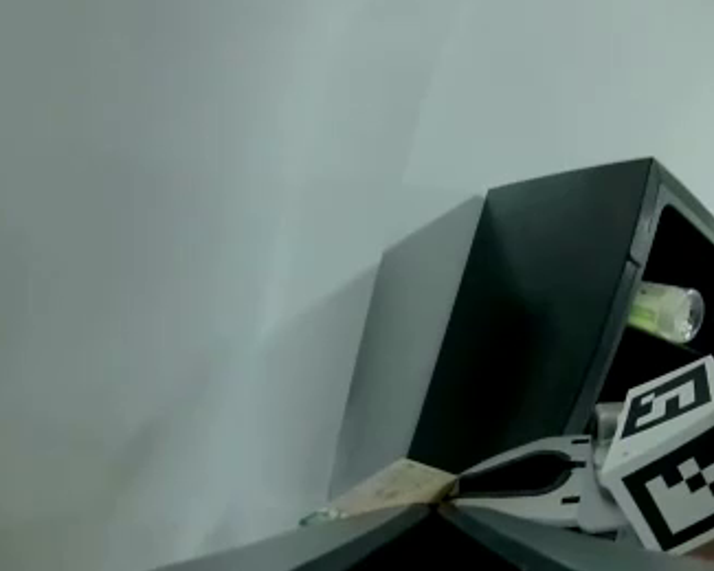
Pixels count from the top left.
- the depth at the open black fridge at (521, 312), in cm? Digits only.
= 40.7
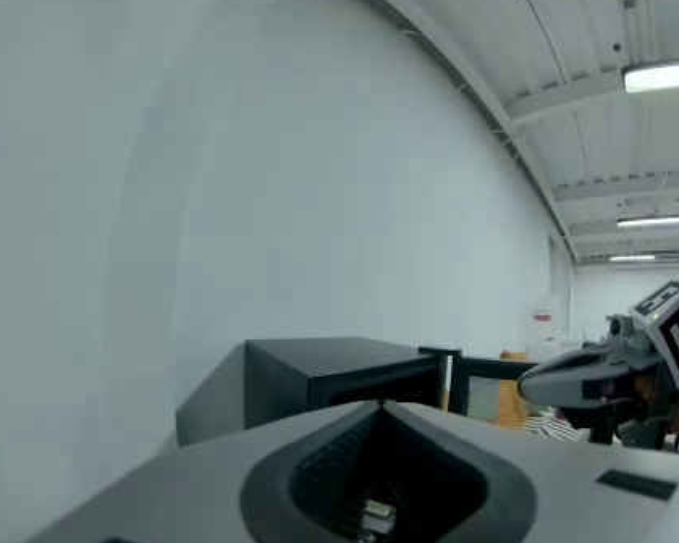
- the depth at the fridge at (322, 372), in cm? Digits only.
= 34.5
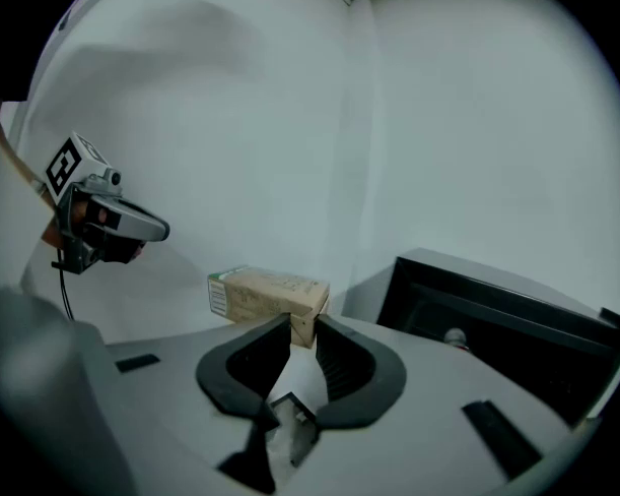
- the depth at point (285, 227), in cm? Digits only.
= 46.6
